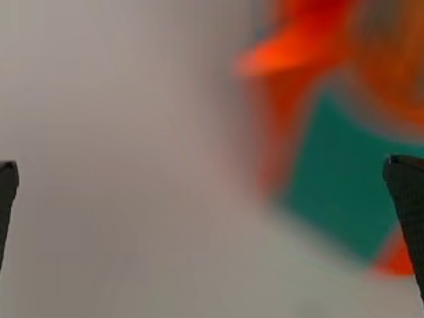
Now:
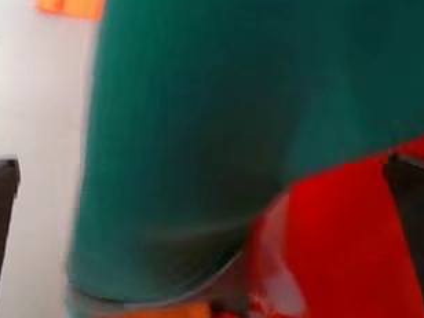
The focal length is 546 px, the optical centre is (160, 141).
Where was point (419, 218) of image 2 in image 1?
on the gripper
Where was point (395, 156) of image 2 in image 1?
on the gripper
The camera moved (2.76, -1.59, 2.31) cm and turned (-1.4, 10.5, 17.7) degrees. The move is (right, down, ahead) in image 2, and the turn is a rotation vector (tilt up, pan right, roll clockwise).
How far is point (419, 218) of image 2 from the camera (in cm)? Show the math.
Same point in image 1: it moves with the camera, so can't triangulate
Estimated depth ≈ 8.7 cm
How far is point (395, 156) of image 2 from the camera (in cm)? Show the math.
Same point in image 1: it moves with the camera, so can't triangulate
Estimated depth ≈ 9.5 cm
